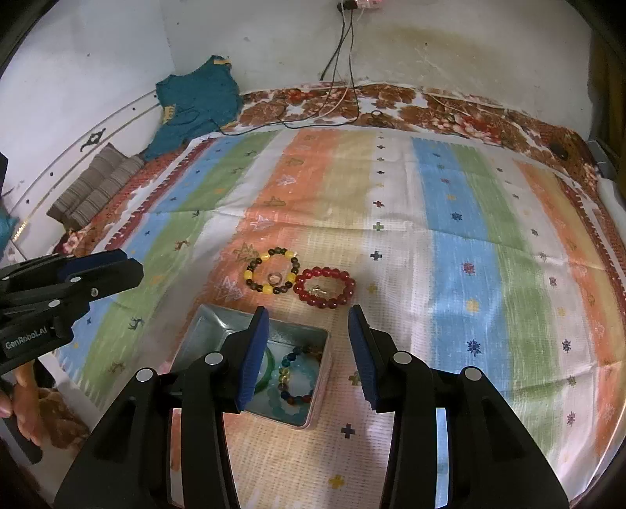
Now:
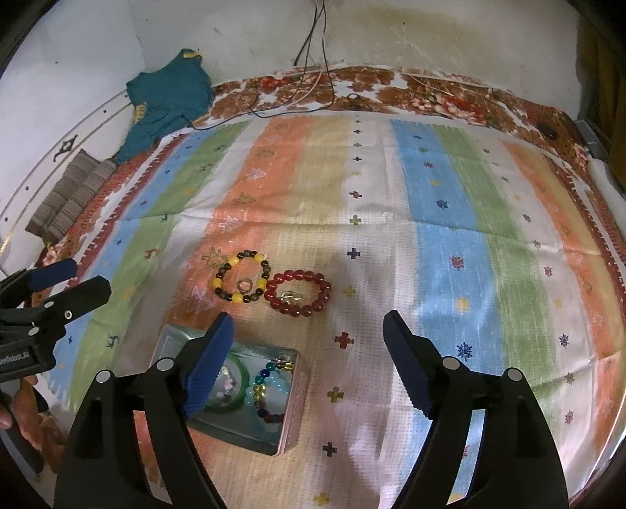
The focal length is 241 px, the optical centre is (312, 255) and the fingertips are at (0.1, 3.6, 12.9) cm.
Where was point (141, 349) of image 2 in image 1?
[167, 331]
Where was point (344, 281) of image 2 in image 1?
[368, 279]
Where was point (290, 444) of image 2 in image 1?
[310, 426]
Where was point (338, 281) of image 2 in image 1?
[362, 279]
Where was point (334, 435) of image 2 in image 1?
[353, 417]
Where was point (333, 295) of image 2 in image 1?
[357, 291]
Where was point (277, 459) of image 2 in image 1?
[297, 440]
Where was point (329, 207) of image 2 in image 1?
[355, 214]
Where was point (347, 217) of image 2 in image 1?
[371, 223]
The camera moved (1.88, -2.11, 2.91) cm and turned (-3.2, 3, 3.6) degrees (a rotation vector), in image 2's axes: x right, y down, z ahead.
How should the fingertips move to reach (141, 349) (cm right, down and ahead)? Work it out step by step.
Match in image 1: (167, 331)
Lens distortion: too large to triangulate
Depth by eye ≈ 23.8 cm
Right of the camera ≈ -22.3 cm
Down from the camera ≈ 12.1 cm
Offset = (right, down, depth) − fingertips = (-22.3, 12.1, 23.8) − (0.1, 3.6, 12.9) = (-22.4, 8.5, 10.9) cm
Between the fingers? no
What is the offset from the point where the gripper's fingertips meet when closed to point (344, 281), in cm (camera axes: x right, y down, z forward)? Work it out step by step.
Match in image 1: (368, 279)
Lens distortion: small
Without the rotation = (368, 279) rotated by (3.2, -3, -3.6) degrees = (356, 262)
Shift in y = 262 − 281 = -19 px
Pixels from centre = 262 − 255 = 7 px
Depth = (focal length × move down − pixels from centre × move ahead) ÷ shift = (241 × (-2.11) − 7 × 2.91) ÷ (-19) = (-508.51 − 20.37) ÷ (-19) = -528.88 ÷ (-19) = 27.8 cm
Right of the camera = (x − centre x) × depth ÷ focal length = (344 − 312) × 27.8 ÷ 241 = 3.7 cm
Down from the camera = (y − centre y) × depth ÷ focal length = (281 − 255) × 27.8 ÷ 241 = 3.0 cm
Offset = (right, down, depth) − fingertips = (3.7, 3.0, 27.8) − (0.1, 3.6, 12.9) = (3.6, -0.6, 14.9) cm
Between the fingers? no
